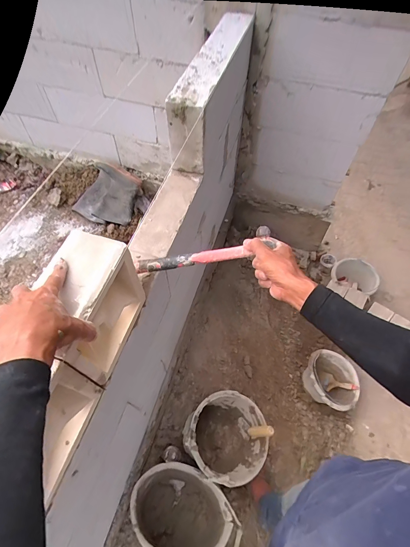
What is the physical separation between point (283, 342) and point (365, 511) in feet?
4.05

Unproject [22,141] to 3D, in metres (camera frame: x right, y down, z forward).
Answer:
(-0.931, -0.671, 1.506)

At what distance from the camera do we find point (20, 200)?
152.0 centimetres

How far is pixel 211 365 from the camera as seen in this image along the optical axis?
1.30m

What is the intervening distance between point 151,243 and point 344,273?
4.289 feet

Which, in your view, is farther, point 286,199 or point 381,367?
point 286,199

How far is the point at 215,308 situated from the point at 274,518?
806 mm

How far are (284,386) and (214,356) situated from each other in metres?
0.37

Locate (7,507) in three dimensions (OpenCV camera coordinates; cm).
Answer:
(-12.7, 15.0, 18.9)

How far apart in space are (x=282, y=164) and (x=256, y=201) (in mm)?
270

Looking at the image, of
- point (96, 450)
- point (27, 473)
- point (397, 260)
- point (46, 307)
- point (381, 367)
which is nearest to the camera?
point (27, 473)

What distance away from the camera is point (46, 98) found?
1.27m

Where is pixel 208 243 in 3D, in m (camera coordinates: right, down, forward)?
(0.015, -0.134, 1.305)

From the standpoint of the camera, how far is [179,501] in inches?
39.06

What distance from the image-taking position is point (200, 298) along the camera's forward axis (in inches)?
55.21

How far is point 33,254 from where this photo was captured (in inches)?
55.21

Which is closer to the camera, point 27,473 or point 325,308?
point 27,473

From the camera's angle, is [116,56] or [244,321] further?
[244,321]

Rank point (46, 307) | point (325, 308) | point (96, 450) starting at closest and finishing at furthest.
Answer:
1. point (46, 307)
2. point (325, 308)
3. point (96, 450)

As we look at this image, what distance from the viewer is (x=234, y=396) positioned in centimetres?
105.8

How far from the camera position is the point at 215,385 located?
126.0cm

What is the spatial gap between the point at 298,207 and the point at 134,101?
0.89 m

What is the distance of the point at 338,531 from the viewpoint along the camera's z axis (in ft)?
0.95
